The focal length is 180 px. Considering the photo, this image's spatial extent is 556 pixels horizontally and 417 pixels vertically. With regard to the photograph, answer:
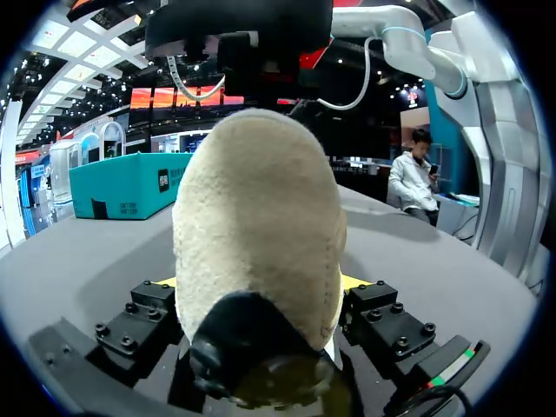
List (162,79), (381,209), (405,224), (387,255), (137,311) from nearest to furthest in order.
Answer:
(137,311) < (387,255) < (405,224) < (381,209) < (162,79)

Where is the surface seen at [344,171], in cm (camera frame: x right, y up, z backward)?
(99.6, 50.0, -236.0)

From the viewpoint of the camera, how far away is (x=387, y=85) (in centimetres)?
297.8

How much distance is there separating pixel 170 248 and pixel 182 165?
379mm

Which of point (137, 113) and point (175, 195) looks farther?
point (137, 113)

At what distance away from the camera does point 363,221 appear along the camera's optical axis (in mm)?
328

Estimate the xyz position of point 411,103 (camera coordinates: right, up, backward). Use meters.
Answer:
(3.418, 2.555, -2.976)

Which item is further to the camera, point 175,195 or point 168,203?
point 175,195

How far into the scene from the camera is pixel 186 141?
4306 millimetres

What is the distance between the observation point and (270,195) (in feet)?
0.19

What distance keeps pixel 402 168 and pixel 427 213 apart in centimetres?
46.1

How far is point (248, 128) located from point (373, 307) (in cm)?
8.7

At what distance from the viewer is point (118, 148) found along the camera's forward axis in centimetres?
382.5

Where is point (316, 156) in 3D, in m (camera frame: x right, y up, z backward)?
(0.016, 0.018, -0.063)

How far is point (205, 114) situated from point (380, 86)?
4453mm

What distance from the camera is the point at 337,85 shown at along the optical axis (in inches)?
108.35

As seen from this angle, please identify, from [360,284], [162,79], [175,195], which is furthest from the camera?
[162,79]

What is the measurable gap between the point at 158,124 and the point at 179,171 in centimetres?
506.6

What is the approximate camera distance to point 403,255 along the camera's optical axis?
193 mm

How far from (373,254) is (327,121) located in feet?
8.77

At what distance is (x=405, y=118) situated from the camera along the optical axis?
3126 mm

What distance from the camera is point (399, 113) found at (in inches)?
123.20

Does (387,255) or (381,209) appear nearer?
(387,255)
